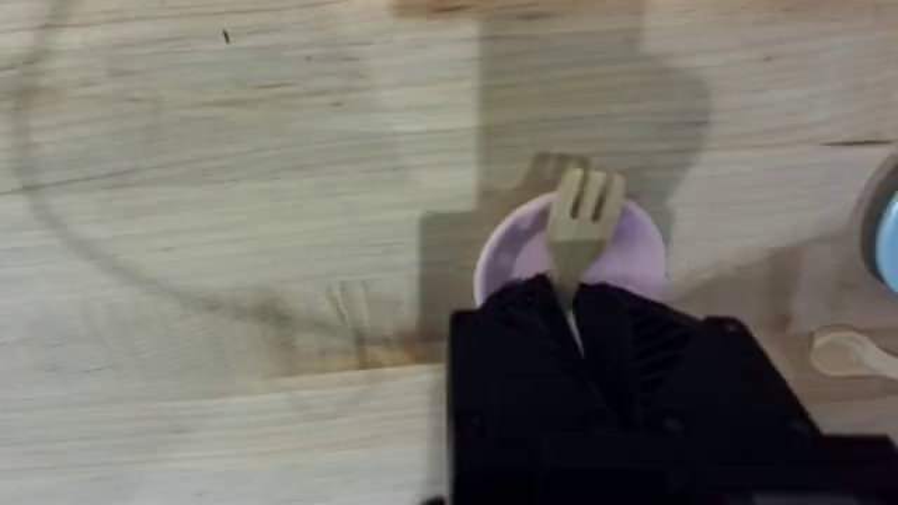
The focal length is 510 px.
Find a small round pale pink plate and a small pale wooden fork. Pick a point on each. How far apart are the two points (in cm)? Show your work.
Small round pale pink plate: pixel (632, 265), depth ≈ 21.9 cm
Small pale wooden fork: pixel (587, 202), depth ≈ 19.8 cm
Difference across the image ≈ 3.5 cm
Depth difference = 21.9 - 19.8 = 2.1 cm
Distance = √(difference across the image² + depth difference²) = √(3.5² + 2.1²) = 4.1 cm
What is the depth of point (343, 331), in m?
0.223
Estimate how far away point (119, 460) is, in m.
0.242
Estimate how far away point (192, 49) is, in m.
0.173
